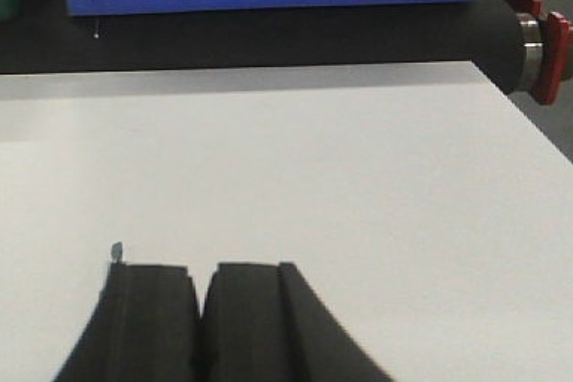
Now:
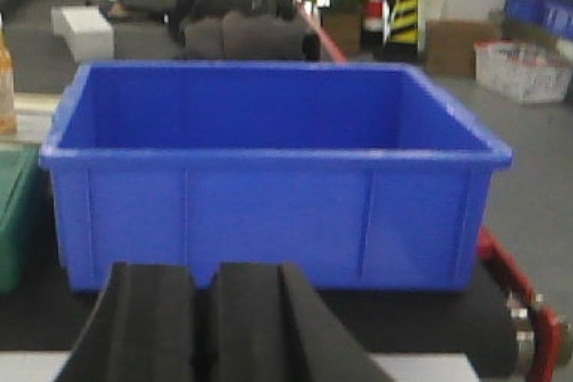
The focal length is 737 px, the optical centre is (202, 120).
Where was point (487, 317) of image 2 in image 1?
[495, 26]
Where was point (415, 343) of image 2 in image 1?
[421, 49]
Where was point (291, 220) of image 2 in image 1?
out of view
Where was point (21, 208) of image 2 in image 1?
out of view
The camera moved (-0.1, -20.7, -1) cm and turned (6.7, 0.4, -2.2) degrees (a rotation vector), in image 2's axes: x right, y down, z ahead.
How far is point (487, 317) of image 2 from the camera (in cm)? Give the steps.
Match in image 1: (495, 26)
Lens distortion: small
Without the rotation = (495, 26) rotated by (-6.7, -0.4, 2.2) degrees = (489, 124)
Disparity in y = 124 − 317 = -193 px
Pixels from centre = 124 − 120 = 4 px
Depth = (focal length × move down − pixels from centre × move ahead) / disparity = (737 × (-20.7) − 4 × (-1)) / (-193) = (-15255.9 − (-4)) / (-193) = -15251.9 / (-193) = 79.0 cm
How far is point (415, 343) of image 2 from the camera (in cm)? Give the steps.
Match in image 1: (421, 49)
Lens distortion: small
Without the rotation = (421, 49) rotated by (-6.7, -0.4, 2.2) degrees = (416, 144)
Disparity in y = 144 − 343 = -199 px
Pixels from centre = 144 − 120 = 24 px
Depth = (focal length × move down − pixels from centre × move ahead) / disparity = (737 × (-20.7) − 24 × (-1)) / (-199) = (-15255.9 − (-24)) / (-199) = -15231.9 / (-199) = 76.5 cm
